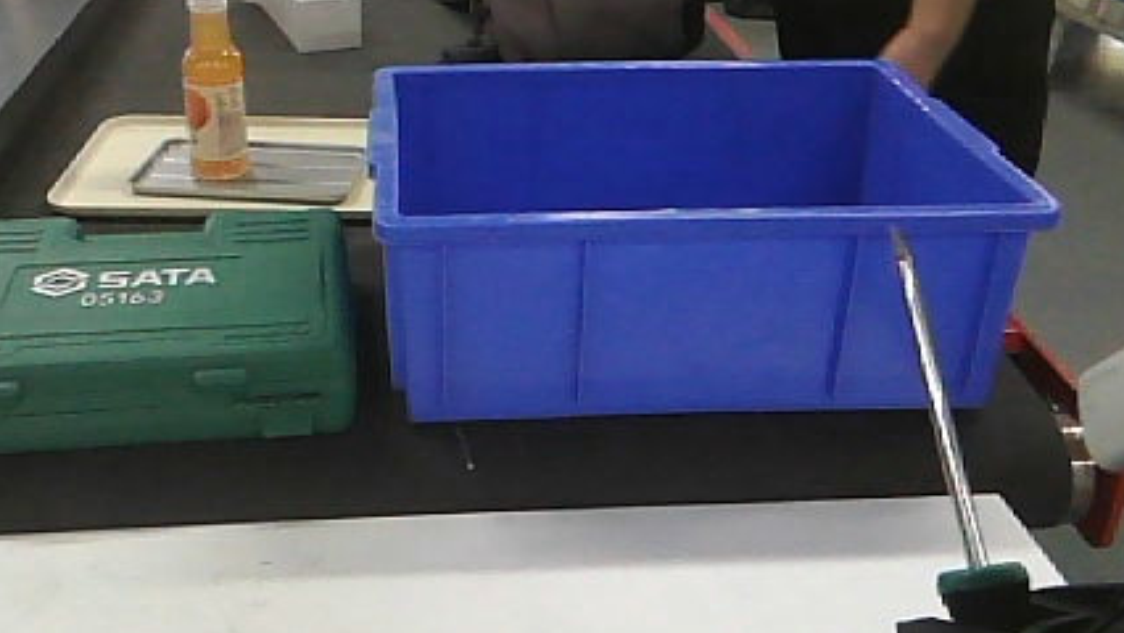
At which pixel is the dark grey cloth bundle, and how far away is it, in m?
(563, 9), 1.609 m
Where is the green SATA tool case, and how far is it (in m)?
(9, 333), 0.953 m
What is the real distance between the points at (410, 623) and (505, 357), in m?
0.209
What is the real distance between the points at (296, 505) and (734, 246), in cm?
36.2
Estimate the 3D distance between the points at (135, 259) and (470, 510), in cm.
34.3
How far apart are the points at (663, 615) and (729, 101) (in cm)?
53.0
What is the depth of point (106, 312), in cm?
98.2
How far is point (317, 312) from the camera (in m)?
0.979
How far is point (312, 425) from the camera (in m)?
0.948
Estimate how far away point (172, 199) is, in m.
1.321
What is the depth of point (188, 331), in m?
0.959
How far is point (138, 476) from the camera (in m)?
0.939
